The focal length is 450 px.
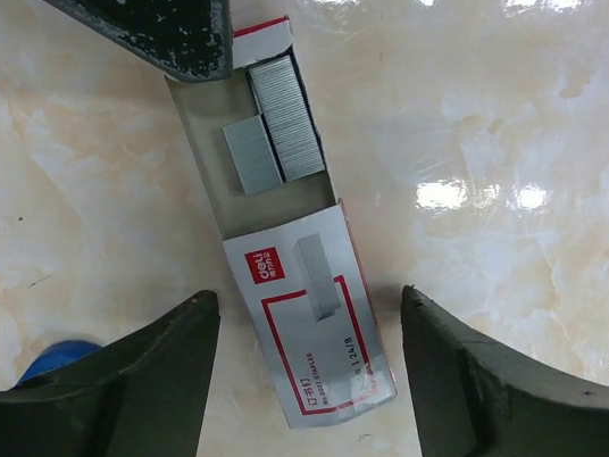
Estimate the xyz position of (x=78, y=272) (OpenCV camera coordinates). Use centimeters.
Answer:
(-7.8, 1.5, 15.3)

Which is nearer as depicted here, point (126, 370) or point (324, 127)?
point (126, 370)

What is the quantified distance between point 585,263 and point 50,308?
0.185m

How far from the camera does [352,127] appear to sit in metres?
0.138

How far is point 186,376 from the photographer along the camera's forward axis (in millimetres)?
112

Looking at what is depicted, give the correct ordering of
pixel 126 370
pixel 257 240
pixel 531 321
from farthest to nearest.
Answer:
pixel 531 321, pixel 257 240, pixel 126 370

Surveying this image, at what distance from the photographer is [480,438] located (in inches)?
2.99

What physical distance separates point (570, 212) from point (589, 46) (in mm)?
50

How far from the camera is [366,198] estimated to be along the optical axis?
0.143 m

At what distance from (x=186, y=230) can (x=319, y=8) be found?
0.080 metres

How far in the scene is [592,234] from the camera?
144mm

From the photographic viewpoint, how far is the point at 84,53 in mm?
136

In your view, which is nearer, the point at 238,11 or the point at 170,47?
the point at 170,47

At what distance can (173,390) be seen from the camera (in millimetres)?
102

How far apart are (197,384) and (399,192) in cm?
8.4

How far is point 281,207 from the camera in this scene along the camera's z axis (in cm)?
13.7

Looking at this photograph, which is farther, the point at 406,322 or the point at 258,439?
the point at 258,439

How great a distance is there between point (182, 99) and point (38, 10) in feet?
0.167

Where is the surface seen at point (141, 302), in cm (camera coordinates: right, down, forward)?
(-5.7, 2.6, 15.5)

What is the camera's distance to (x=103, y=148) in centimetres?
14.2

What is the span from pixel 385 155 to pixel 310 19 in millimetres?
46

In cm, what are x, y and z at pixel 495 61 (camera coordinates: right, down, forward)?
(5.7, -4.9, 13.2)

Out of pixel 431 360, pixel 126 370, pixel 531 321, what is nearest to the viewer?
pixel 126 370
